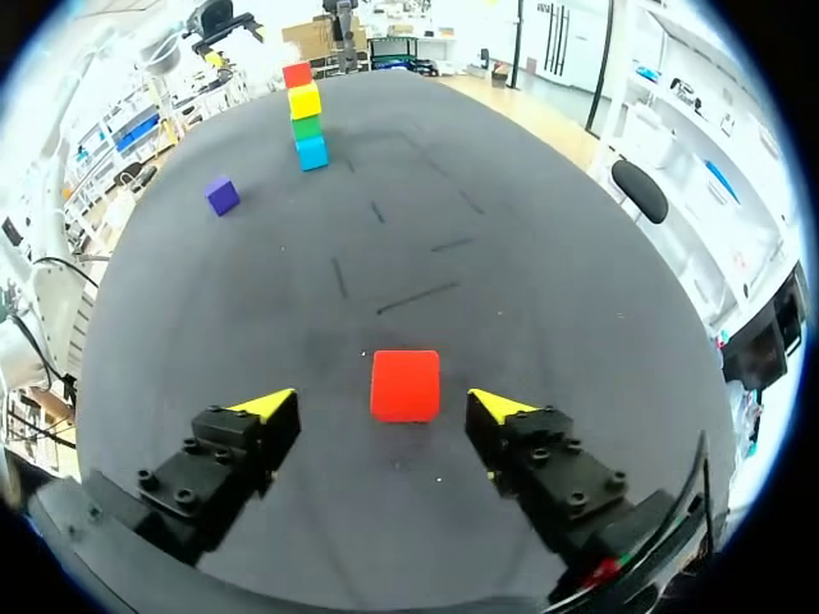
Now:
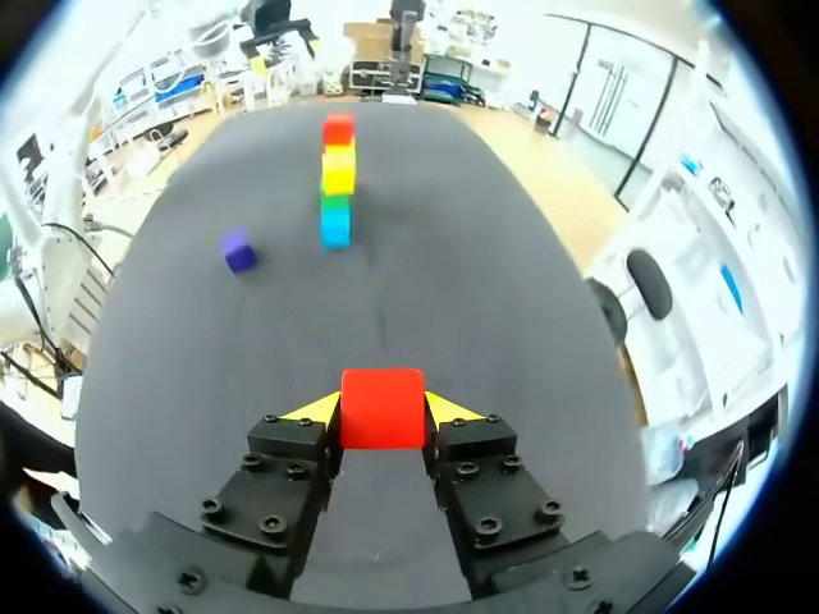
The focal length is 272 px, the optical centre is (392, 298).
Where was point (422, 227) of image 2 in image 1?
[398, 140]
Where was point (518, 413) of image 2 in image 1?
[551, 267]
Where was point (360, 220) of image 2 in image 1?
[336, 148]
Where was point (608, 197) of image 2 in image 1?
[580, 131]
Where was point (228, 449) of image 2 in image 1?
[223, 379]
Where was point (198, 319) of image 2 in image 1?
[187, 263]
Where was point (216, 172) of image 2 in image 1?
[191, 160]
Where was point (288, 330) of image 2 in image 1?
[279, 239]
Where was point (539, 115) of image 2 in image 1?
[494, 72]
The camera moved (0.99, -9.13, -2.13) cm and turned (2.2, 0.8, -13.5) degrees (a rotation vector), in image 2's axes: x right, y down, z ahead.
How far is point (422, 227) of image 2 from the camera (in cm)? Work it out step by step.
In image 1: (398, 140)
Lens distortion: too large to triangulate
Depth ≈ 32.7 cm
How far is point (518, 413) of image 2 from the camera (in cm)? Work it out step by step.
In image 1: (551, 267)
Lens distortion: too large to triangulate
Depth ≈ 20.9 cm
